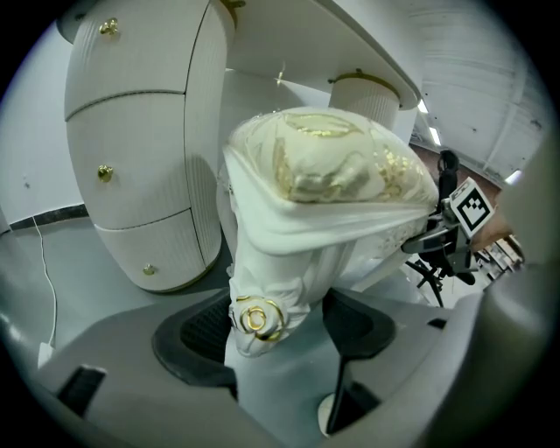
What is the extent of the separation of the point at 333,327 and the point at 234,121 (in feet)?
2.577

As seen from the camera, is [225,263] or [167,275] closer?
[167,275]

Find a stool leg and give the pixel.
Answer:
(273, 262)

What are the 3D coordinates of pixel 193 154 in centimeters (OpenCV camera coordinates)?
(-19.0, -15.4, 23.5)

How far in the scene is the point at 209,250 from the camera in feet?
1.300

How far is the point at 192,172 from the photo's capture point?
25.1 centimetres

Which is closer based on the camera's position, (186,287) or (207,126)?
(207,126)

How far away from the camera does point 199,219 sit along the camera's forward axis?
0.312 metres

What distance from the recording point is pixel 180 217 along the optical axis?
10.15 inches

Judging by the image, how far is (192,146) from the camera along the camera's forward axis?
0.730 feet

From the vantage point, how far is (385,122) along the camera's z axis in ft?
1.106

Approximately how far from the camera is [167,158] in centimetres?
18.4

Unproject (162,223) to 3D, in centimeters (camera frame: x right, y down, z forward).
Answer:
(-25.3, -0.4, 22.5)

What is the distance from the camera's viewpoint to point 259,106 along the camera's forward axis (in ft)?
1.731

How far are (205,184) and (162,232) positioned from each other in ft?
0.505

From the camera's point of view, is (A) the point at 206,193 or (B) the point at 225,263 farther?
(B) the point at 225,263

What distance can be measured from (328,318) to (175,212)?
32.5cm

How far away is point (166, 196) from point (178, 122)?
0.470 ft
